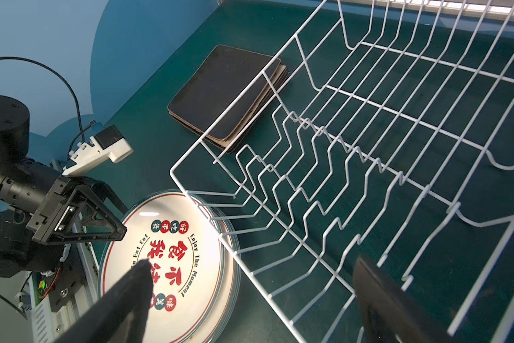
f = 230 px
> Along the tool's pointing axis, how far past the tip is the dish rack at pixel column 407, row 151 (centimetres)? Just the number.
21.8
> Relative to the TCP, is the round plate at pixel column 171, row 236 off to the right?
nope
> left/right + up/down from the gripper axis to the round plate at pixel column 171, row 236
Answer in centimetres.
left 12.7 and down 21.4
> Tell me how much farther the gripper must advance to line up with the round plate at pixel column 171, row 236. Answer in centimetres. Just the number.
21.3
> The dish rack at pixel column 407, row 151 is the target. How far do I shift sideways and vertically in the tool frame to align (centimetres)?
right 21.8 and down 6.5
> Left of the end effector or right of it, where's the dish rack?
right
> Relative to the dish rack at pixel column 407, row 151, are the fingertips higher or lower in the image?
lower
